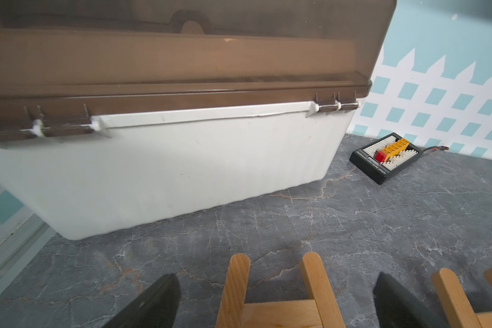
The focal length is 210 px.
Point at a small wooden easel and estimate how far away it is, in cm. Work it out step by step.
Pixel: (271, 319)
Opposite edges: (220, 305), (337, 305)
Apparent span = 337 - 220 = 117 px
Actual span ≈ 9.4 cm
Distance from the camera = focal length * actual span / apparent span = 210 * 9.4 / 117 = 16.9 cm
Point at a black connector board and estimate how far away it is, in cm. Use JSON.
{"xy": [375, 169], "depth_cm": 32.9}
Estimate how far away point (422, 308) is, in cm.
7.1
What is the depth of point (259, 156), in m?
0.213
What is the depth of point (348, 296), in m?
0.205
